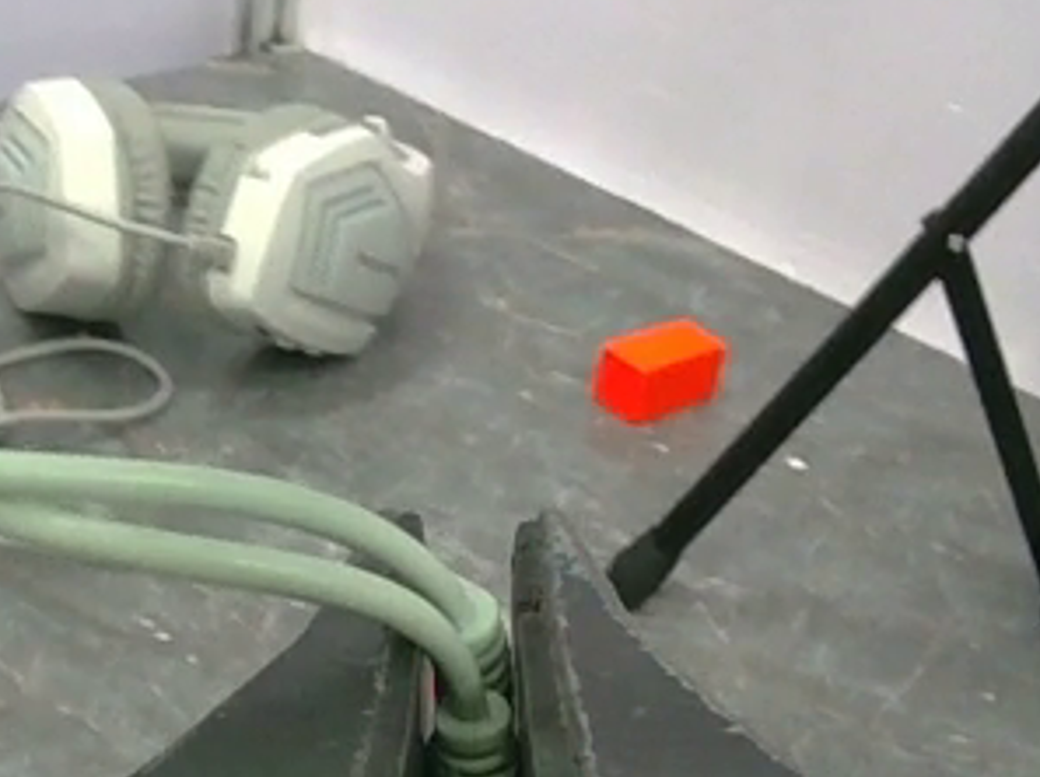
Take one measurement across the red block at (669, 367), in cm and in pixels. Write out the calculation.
Real size ≈ 5.8 cm
Edge pixels: (597, 391), (727, 348)
Apparent size = √((727 - 597)² + (391 - 348)²) = 137 px
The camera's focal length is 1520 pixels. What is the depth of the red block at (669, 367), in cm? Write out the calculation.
Depth = focal length · real size / apparent size = 1520 · 5.8 / 137 = 64.4 cm
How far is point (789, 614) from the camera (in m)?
0.52
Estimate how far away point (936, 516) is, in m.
0.58
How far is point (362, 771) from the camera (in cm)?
8.4
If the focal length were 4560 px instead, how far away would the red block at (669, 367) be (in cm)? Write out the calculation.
Depth = focal length · real size / apparent size = 4560 · 5.8 / 137 = 193.1 cm
